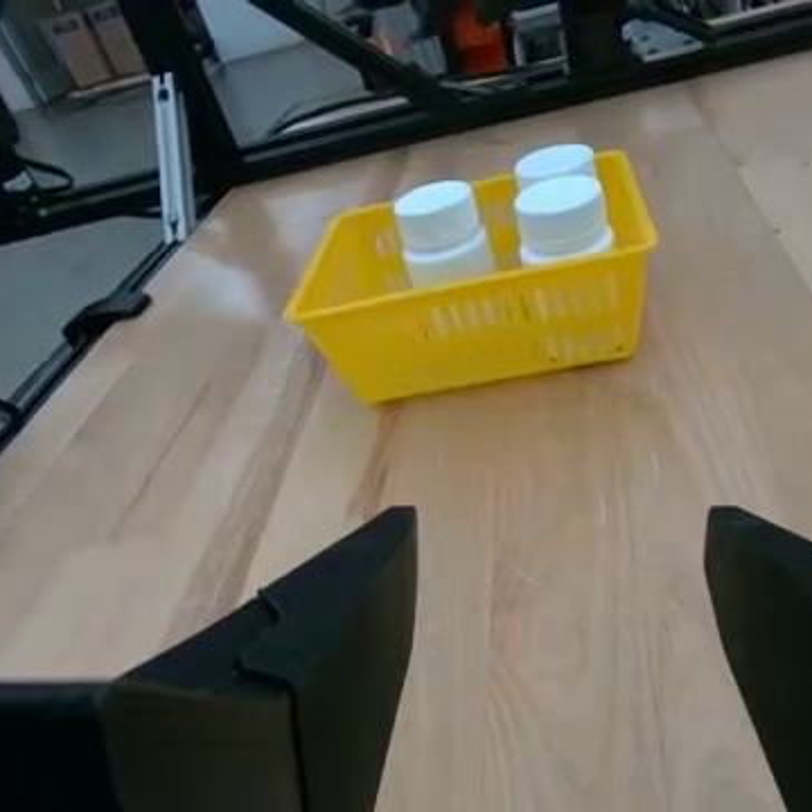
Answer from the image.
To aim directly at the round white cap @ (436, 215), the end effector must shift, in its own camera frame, up.
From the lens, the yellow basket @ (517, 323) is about 0.30 m away.
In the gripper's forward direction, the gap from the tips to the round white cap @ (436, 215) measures 0.23 m.
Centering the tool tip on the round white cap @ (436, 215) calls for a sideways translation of 0.03 m to the left.
